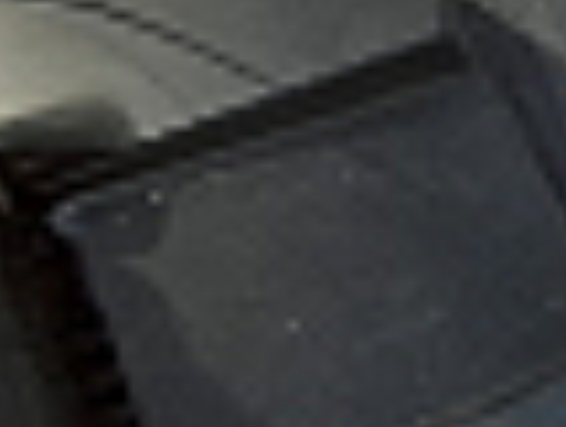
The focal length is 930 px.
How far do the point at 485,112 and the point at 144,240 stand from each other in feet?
0.678

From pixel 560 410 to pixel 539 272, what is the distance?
3.67 inches

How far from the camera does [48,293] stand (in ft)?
1.513

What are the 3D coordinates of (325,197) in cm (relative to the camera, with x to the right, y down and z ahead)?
(2.5, -0.9, 51.5)

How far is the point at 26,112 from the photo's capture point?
501 mm

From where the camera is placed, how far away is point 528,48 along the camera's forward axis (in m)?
0.775

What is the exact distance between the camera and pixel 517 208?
518 millimetres

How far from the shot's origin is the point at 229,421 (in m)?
0.470

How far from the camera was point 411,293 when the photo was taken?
19.54 inches

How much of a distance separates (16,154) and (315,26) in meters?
0.164

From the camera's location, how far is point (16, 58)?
20.17 inches

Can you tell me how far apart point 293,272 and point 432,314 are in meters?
0.077

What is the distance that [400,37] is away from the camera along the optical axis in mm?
506

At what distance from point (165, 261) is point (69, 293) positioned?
48mm

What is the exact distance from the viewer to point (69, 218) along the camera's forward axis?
0.502 meters

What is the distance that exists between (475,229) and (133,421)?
7.94 inches

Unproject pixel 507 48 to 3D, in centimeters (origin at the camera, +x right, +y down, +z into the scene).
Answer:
(19.3, -14.3, 77.9)

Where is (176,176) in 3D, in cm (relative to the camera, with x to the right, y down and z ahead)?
(-5.4, -2.0, 51.2)
